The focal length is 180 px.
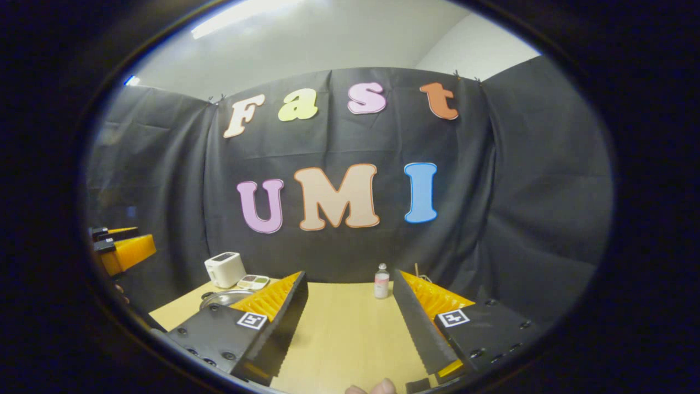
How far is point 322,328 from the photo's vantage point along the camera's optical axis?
45.2cm

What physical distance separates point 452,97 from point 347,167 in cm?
79.5

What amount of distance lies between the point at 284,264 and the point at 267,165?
1.903ft

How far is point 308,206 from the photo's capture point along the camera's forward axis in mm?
801

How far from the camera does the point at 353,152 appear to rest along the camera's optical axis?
79.4 centimetres

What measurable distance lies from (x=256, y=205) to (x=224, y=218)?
0.787 feet

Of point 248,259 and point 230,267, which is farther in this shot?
point 248,259

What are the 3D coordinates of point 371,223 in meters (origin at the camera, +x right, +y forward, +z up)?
(0.098, 0.798, -0.136)

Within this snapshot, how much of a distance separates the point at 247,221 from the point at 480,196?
124.5 cm

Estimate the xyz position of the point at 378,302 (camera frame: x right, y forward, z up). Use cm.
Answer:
(12.3, 62.4, -50.7)

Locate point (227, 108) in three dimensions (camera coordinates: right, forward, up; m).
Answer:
(-0.779, 0.795, 0.645)

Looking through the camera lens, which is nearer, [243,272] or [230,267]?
[230,267]

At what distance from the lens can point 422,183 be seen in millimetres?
782

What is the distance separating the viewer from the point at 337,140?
0.795 m

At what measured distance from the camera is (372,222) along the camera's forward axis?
79.8cm

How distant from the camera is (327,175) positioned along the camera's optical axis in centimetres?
79.8

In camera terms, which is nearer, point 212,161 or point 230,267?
point 230,267

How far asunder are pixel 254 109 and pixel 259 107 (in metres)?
0.035

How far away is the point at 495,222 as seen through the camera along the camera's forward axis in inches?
27.27

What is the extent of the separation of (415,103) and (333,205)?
0.739 metres

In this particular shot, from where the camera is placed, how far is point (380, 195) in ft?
2.603
